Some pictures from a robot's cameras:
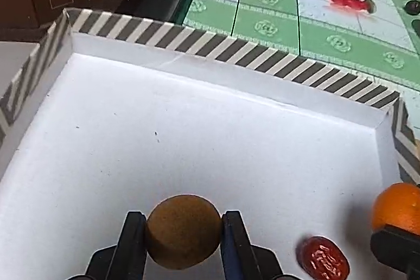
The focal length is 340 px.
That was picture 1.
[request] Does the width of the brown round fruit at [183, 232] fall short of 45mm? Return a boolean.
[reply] True
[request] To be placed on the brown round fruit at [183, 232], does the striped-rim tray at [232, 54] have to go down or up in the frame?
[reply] Down
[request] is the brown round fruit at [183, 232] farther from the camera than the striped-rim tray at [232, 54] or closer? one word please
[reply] Closer
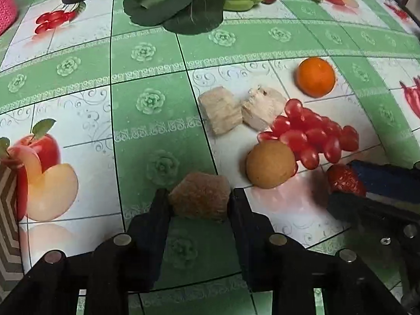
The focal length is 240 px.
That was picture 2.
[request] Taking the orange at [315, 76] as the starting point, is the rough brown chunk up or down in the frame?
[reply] Down
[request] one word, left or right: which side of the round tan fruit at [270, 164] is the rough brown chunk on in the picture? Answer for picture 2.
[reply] Left
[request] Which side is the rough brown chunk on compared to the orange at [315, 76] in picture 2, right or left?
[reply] Left
